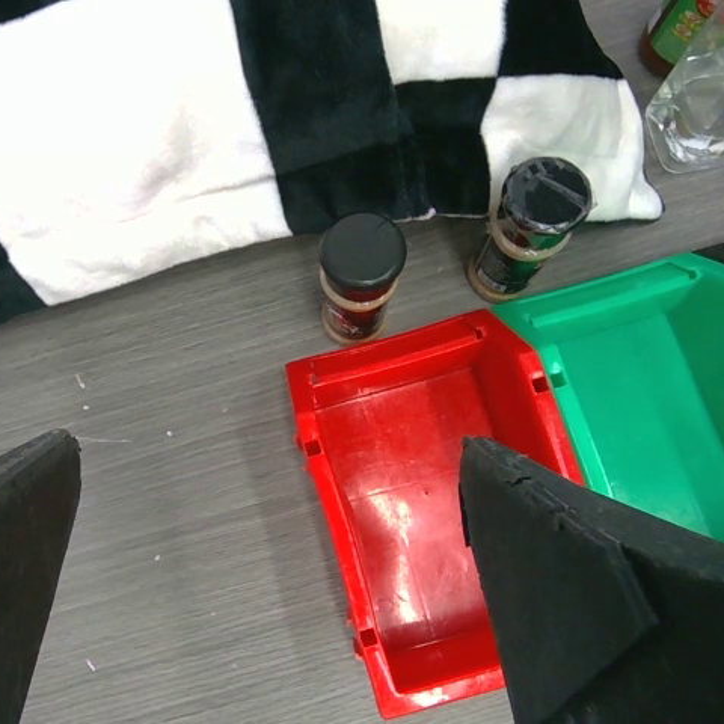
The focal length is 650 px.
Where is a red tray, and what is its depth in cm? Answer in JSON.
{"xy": [414, 391], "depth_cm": 39.0}
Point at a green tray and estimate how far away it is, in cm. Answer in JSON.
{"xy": [708, 430], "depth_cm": 37.2}
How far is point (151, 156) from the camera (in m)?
0.310
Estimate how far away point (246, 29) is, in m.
0.282
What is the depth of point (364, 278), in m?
0.302
